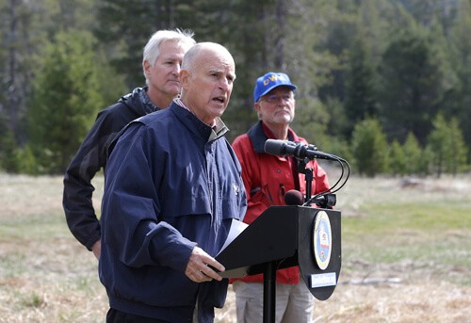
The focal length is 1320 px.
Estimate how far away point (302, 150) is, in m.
6.232
